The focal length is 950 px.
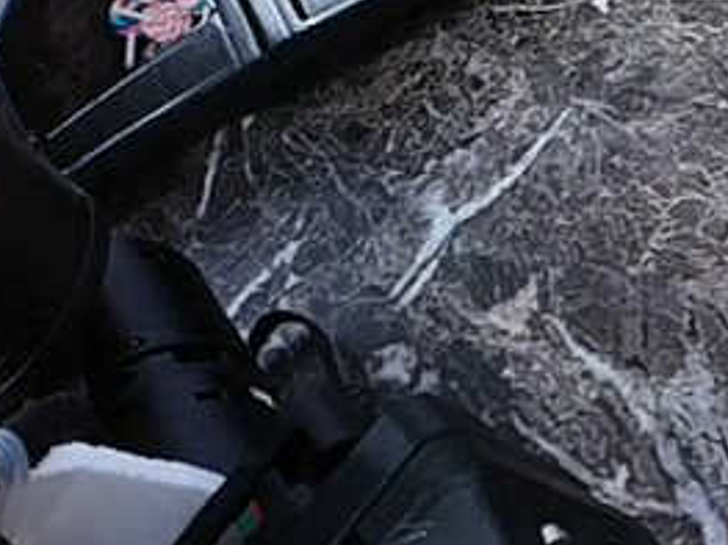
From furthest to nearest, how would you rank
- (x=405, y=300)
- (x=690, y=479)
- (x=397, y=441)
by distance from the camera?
(x=405, y=300) → (x=690, y=479) → (x=397, y=441)

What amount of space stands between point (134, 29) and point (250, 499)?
0.316 m

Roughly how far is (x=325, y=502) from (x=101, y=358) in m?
0.085

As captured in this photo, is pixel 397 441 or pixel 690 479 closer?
pixel 397 441

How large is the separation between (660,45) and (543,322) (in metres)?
0.085

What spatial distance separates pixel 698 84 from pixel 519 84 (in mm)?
58

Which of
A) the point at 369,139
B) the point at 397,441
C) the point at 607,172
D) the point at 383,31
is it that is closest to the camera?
the point at 397,441

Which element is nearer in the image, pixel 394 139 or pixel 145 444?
pixel 145 444

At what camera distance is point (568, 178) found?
0.788ft

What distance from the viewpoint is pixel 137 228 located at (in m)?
0.366

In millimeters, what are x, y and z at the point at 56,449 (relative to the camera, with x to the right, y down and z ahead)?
(-49, 26, 143)

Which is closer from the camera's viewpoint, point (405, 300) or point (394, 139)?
point (405, 300)

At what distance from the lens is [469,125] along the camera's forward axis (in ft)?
0.898

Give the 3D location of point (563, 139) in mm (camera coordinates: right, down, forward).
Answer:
(52, -36, 248)

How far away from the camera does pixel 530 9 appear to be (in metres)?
0.285

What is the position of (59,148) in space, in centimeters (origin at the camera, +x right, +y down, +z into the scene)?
(-11.6, -4.9, 34.9)

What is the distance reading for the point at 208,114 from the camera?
1.102 ft

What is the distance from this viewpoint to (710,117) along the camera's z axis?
0.222m

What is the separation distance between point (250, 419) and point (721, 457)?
0.311 feet

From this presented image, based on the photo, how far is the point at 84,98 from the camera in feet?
1.340

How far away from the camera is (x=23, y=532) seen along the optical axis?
12.9cm

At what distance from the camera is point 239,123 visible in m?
0.355

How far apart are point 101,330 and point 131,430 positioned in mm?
31
